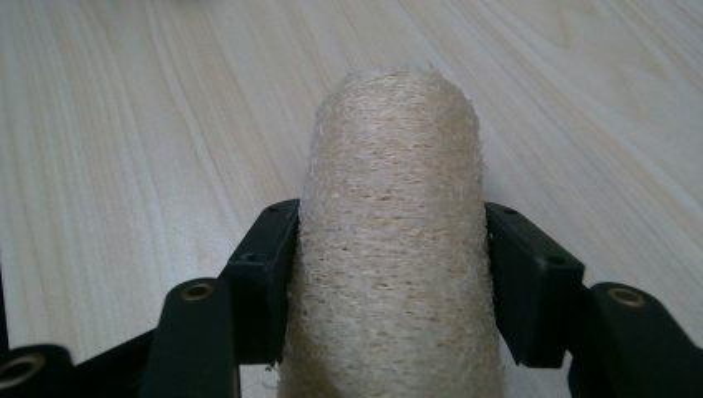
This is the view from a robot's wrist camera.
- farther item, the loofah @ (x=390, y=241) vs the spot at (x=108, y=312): The spot at (x=108, y=312).
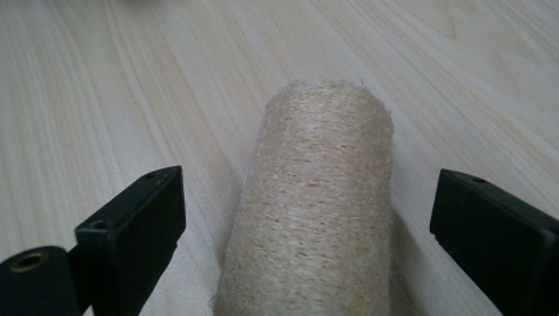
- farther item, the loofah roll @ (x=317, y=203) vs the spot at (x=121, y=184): The spot at (x=121, y=184).
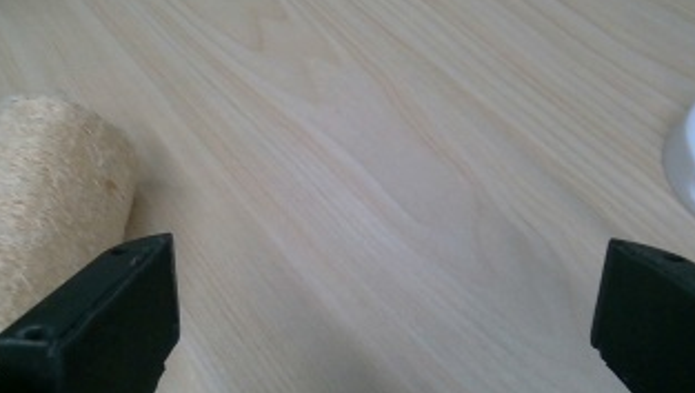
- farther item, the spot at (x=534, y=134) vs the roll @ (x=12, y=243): The spot at (x=534, y=134).
